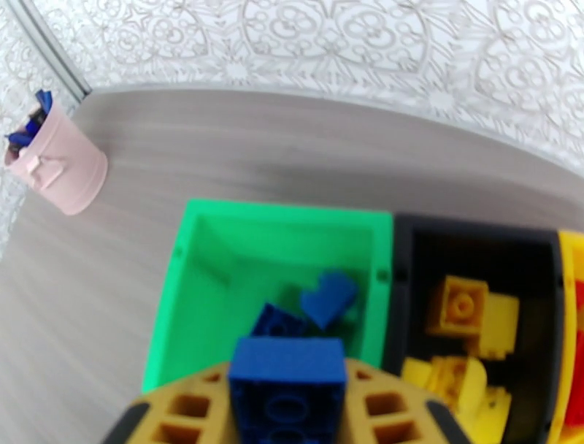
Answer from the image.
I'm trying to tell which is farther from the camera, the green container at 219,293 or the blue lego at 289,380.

The green container

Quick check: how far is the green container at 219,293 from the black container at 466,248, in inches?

6.5 inches

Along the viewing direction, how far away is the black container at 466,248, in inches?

6.0 inches

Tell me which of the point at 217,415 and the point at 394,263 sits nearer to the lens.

The point at 217,415

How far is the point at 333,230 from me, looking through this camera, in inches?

6.5 inches

